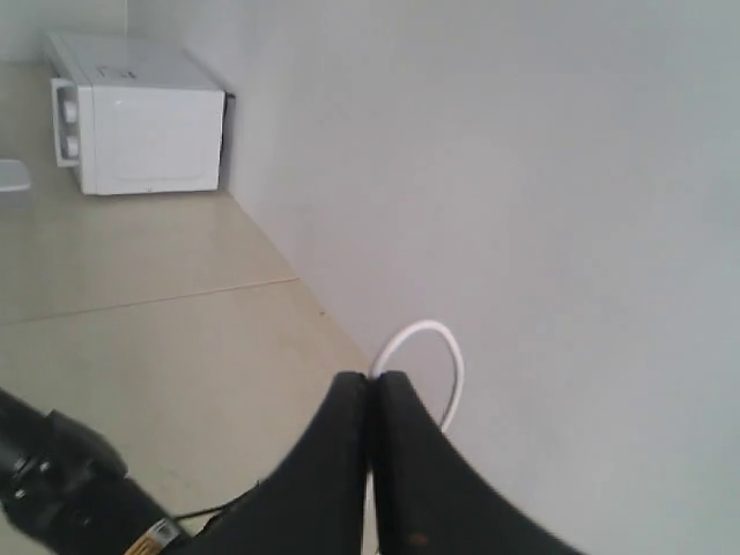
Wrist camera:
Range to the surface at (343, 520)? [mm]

67

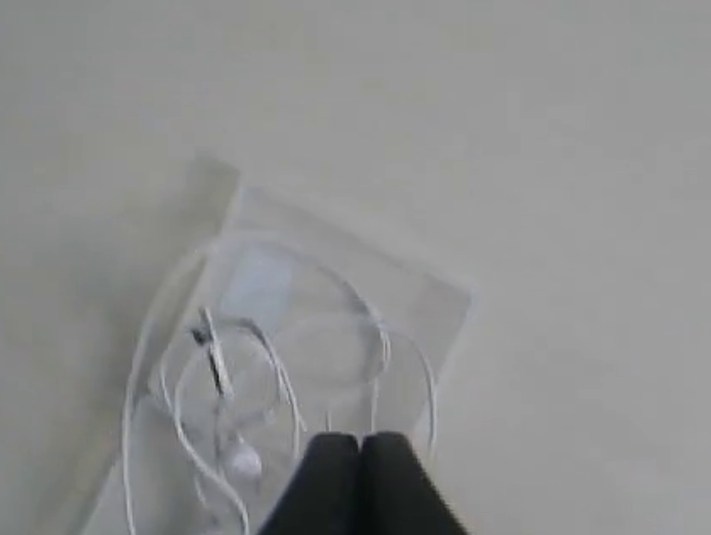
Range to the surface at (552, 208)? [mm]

360

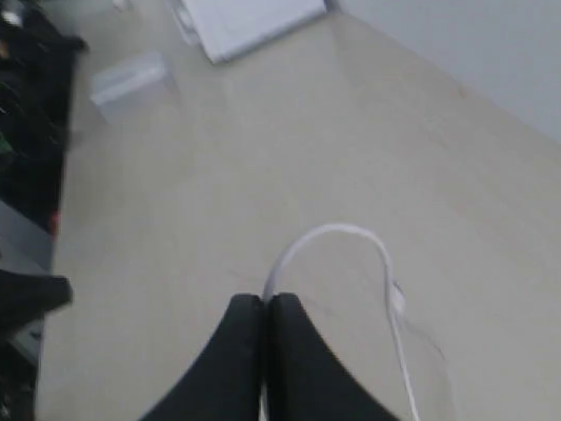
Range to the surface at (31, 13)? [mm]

1034

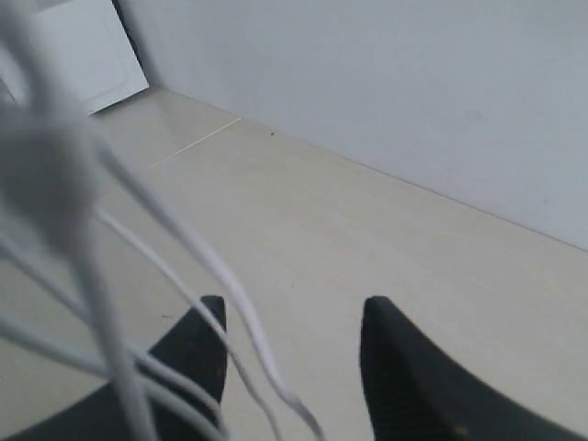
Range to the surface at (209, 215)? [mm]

685

